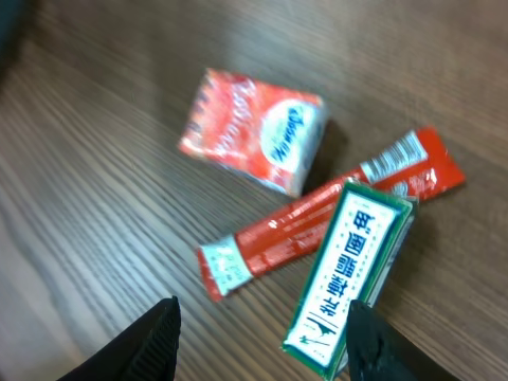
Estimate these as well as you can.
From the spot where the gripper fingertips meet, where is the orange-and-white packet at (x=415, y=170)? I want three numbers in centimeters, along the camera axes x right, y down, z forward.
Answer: (7.9, -4.4, 8.2)
